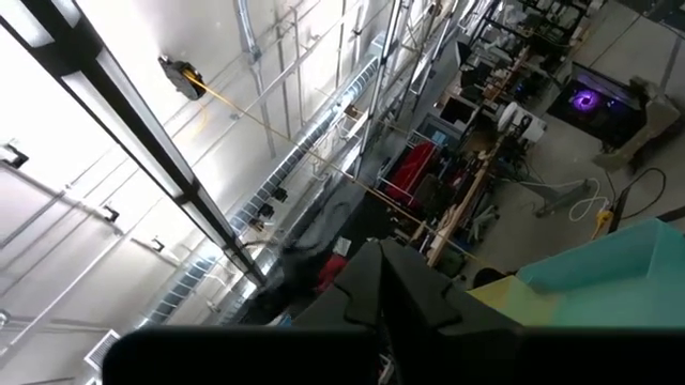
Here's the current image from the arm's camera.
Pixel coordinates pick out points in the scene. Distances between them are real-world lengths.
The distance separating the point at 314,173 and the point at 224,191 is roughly 1735 mm.
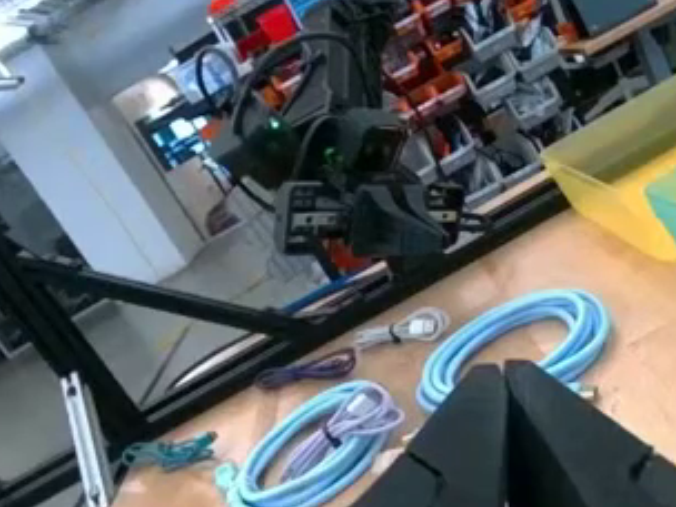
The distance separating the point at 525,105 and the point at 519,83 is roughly 78 mm.
